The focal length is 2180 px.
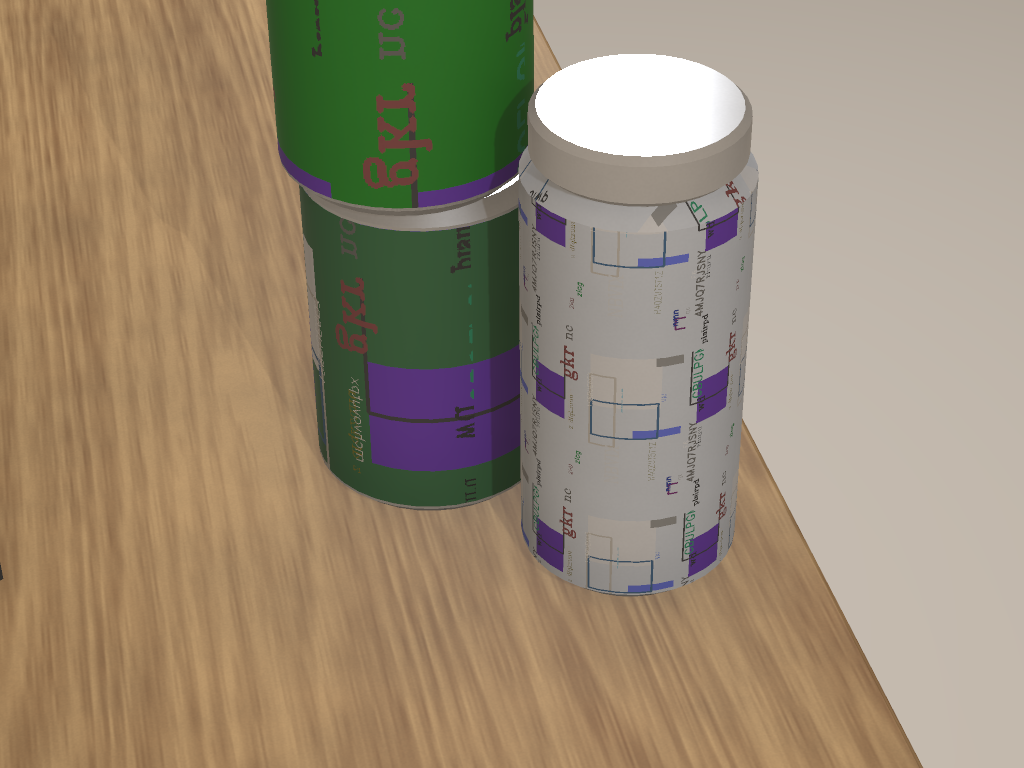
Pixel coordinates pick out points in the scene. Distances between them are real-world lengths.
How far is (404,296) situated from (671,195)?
0.100 m

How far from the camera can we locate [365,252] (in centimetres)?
62.0

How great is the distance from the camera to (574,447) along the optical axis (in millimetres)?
610

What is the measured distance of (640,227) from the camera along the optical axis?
562mm

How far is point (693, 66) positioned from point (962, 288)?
1614 millimetres

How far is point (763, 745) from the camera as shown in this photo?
59.5 centimetres

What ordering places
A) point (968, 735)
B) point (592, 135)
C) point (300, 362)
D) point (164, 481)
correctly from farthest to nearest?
point (968, 735), point (300, 362), point (164, 481), point (592, 135)

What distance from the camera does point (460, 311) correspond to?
630 mm

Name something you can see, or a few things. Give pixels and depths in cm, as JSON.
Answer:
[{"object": "can", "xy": [417, 349], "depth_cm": 63.6}]

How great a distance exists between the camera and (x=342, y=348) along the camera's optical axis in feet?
2.123

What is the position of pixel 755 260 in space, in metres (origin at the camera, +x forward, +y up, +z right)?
(2.201, 0.125, 0.246)

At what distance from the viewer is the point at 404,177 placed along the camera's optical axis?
597 millimetres

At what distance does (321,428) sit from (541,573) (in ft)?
0.282

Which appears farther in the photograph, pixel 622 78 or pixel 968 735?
pixel 968 735

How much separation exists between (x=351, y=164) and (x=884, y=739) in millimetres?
215

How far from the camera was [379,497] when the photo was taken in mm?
673

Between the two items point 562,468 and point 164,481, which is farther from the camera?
point 164,481

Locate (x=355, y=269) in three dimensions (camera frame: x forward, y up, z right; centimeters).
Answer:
(62.6, 3.3, -4.5)
